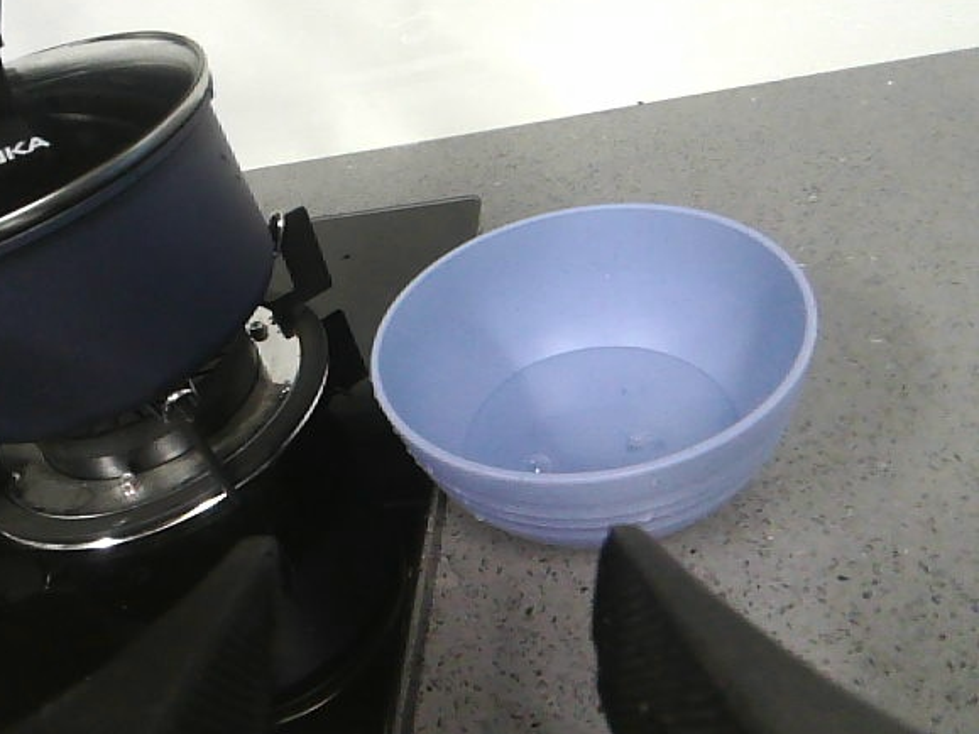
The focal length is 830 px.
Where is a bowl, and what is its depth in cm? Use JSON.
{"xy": [590, 372], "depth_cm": 35.1}
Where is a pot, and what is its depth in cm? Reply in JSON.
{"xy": [87, 242], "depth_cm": 28.2}
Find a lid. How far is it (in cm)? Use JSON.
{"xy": [41, 149], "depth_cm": 29.0}
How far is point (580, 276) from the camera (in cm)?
35.2
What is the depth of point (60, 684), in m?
0.304
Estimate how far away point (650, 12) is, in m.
0.528
